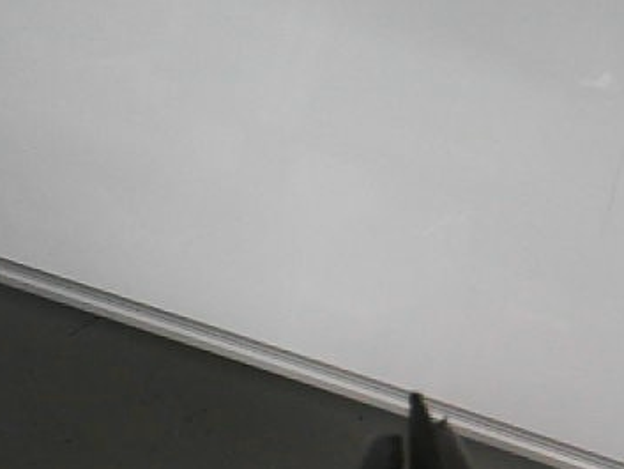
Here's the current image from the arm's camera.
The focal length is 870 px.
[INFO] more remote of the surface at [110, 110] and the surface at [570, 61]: surface at [110, 110]
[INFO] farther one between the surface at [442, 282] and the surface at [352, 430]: surface at [352, 430]
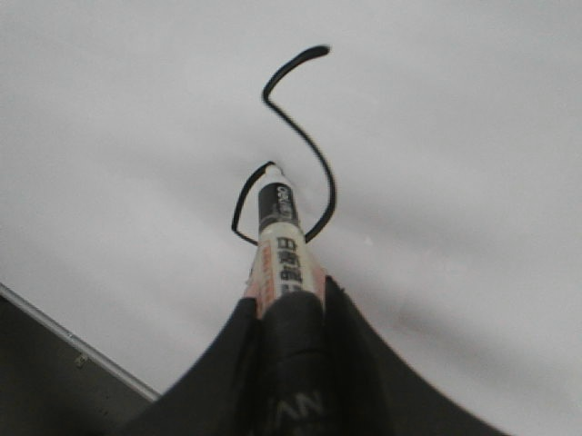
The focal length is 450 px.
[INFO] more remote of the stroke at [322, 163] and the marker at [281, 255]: stroke
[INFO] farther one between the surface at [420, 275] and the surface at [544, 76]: surface at [420, 275]
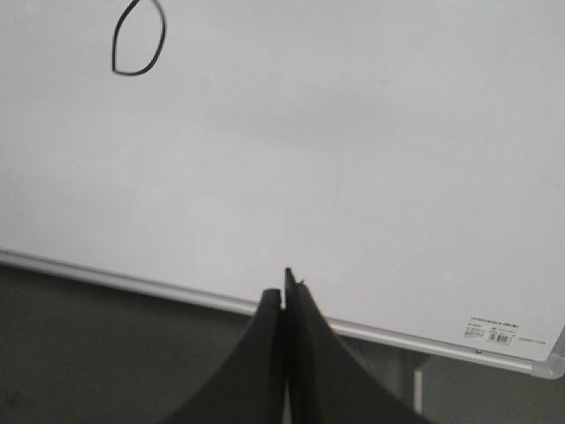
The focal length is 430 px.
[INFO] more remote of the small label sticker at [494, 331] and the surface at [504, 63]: small label sticker at [494, 331]
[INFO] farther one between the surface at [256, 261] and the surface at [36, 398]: surface at [36, 398]
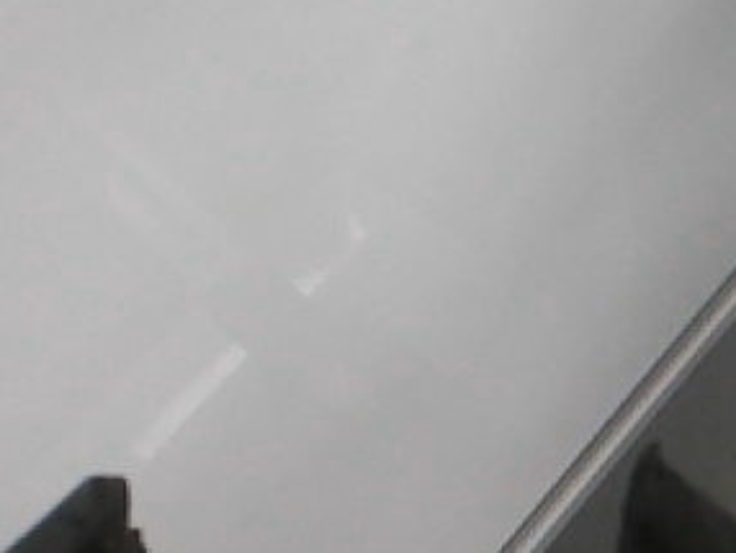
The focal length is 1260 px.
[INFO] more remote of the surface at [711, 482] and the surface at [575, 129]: surface at [711, 482]
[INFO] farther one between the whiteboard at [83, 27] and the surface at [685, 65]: surface at [685, 65]
